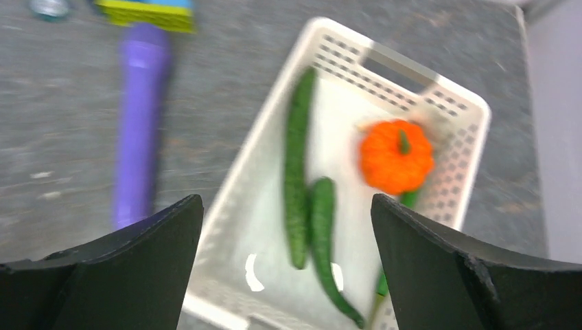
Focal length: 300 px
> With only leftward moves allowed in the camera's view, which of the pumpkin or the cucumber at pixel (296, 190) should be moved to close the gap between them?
the pumpkin
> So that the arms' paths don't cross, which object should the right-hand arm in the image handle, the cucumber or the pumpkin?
the pumpkin
